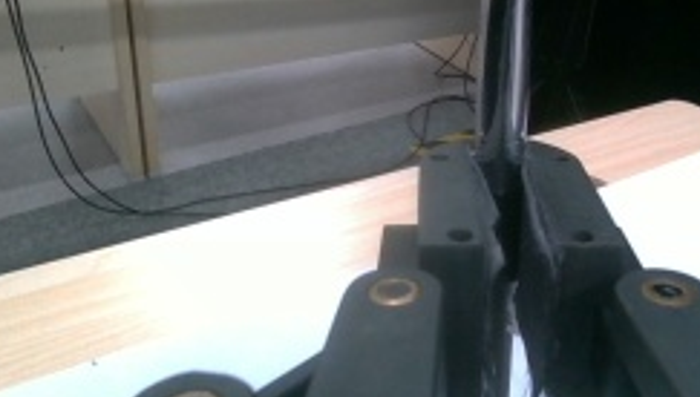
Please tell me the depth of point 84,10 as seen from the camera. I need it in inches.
Estimated at 49.5 inches.
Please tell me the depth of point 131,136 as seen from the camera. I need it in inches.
Estimated at 58.4 inches.
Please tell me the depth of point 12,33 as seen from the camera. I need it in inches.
Estimated at 47.5 inches.
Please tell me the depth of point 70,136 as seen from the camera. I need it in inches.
Estimated at 62.1 inches.
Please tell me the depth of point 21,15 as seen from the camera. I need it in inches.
Estimated at 47.1 inches.
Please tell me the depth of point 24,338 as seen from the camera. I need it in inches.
Estimated at 13.1 inches.
